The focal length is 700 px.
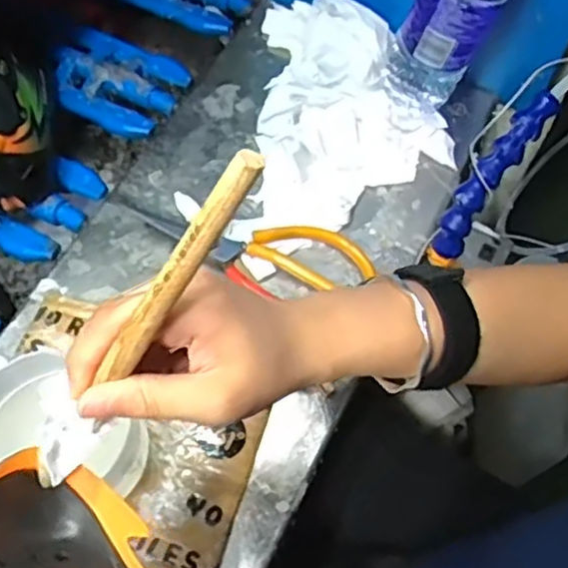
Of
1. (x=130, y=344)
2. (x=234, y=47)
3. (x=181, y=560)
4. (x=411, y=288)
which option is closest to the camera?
(x=130, y=344)

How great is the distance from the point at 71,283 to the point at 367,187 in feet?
0.793

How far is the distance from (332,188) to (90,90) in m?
0.258

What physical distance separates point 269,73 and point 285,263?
196 millimetres

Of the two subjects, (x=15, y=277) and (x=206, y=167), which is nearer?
(x=206, y=167)

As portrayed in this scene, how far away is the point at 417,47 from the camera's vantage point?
544 mm

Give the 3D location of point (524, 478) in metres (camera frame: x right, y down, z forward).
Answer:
(0.395, 0.320, 1.108)

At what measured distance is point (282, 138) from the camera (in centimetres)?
57.1

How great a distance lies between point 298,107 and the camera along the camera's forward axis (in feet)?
1.879

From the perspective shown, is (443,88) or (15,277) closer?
(443,88)

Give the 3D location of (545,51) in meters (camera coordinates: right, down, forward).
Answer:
(0.214, -0.191, 0.558)

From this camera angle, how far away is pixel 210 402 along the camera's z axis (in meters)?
0.285

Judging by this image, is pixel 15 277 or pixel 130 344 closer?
pixel 130 344

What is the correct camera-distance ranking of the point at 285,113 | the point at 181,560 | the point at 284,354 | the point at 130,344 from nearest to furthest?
1. the point at 130,344
2. the point at 284,354
3. the point at 181,560
4. the point at 285,113

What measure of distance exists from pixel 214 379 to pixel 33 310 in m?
0.273

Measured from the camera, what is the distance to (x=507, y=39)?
572mm

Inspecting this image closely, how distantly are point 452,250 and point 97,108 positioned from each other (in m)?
0.348

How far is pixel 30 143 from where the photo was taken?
1.818 ft

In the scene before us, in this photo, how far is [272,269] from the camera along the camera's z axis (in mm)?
530

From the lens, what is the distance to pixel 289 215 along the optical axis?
55.6 centimetres

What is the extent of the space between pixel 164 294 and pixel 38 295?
0.296 metres

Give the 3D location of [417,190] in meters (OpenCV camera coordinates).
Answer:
(0.112, -0.078, 0.577)

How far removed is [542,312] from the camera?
1.187 ft
